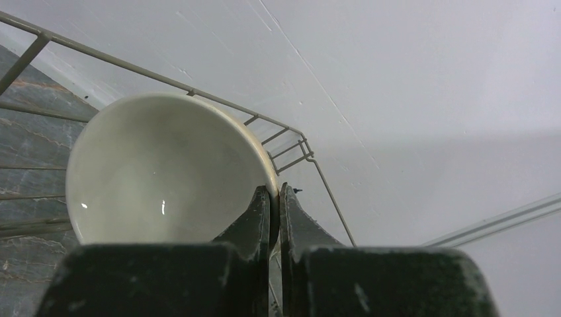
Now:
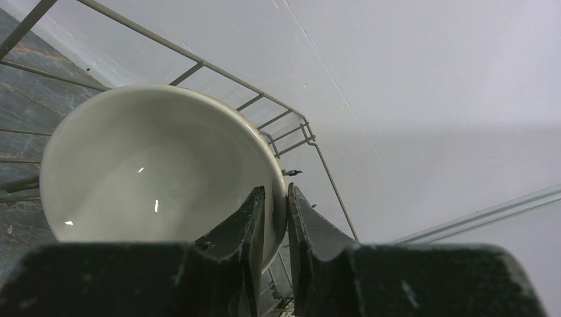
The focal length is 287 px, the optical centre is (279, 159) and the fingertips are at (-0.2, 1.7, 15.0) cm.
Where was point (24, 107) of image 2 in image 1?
[22, 140]
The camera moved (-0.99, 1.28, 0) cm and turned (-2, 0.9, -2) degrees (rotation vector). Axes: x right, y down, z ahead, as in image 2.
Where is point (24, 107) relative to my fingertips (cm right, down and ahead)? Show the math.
Match in image 1: (22, 140)
Lens distortion: small, but the parallax is too slight for a reliable depth
Depth by eye ~ 26.1 cm
Right of the camera ~ -23.4 cm
Down from the camera ~ -4.8 cm
Offset = (right, down, depth) - fingertips = (-23.4, -4.8, 26.1) - (-0.2, 1.7, 15.0) = (-23.2, -6.5, 11.1) cm
Between the fingers? no
